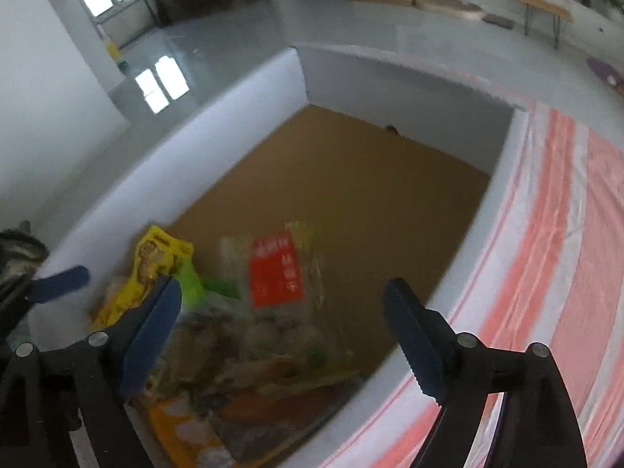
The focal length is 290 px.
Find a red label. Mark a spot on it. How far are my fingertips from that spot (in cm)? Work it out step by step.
Where the fingertips would meet: at (282, 280), depth ~ 12.9 cm
Red label: at (274, 266), depth ~ 15.9 cm
Forward = object depth - fingertip depth = 15.9 - 12.9 = 3.0 cm
Right of the fingertips ~ -0.4 cm
Down from the fingertips ~ 0.0 cm
Total distance = sqrt(forward**2 + right**2 + down**2) = sqrt(3.0**2 + (-0.4)**2 + 0.0**2) = 3.0 cm
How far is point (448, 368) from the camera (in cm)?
5.9
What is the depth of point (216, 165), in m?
0.34
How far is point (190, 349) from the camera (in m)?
0.20
